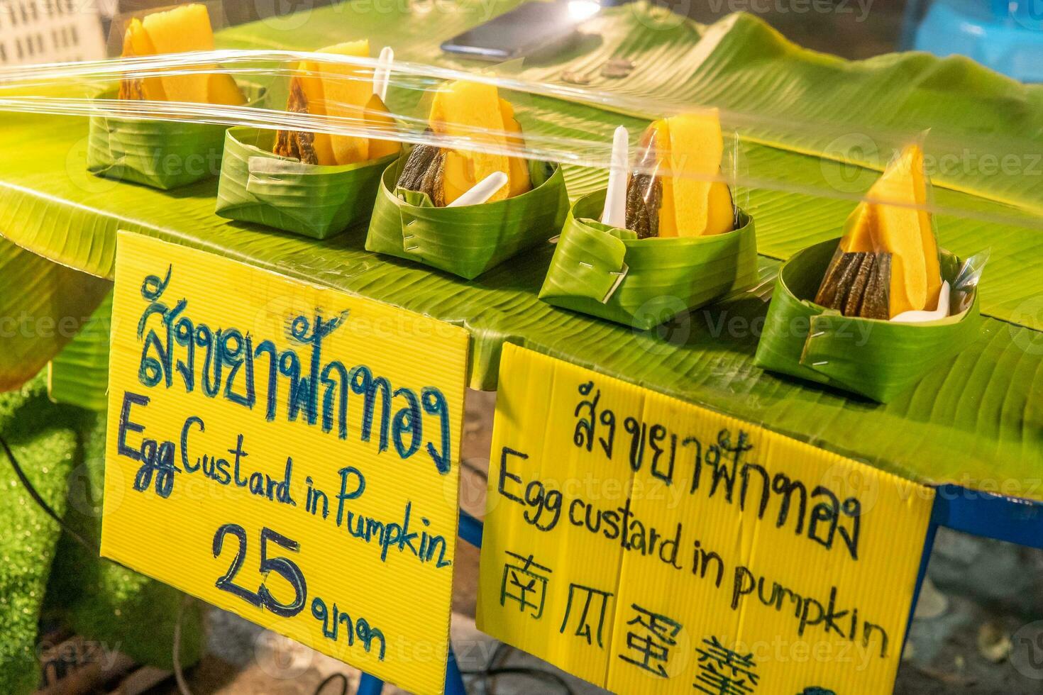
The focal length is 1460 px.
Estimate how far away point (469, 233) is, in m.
0.802
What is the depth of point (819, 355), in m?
0.723
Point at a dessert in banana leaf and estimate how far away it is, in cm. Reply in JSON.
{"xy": [874, 295], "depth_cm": 72.8}
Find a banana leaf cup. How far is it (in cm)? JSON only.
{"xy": [856, 337], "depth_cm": 70.6}
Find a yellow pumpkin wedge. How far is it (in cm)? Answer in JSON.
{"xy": [887, 249], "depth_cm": 72.5}
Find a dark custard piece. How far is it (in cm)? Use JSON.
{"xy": [645, 196], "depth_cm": 77.2}
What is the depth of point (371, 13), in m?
1.070
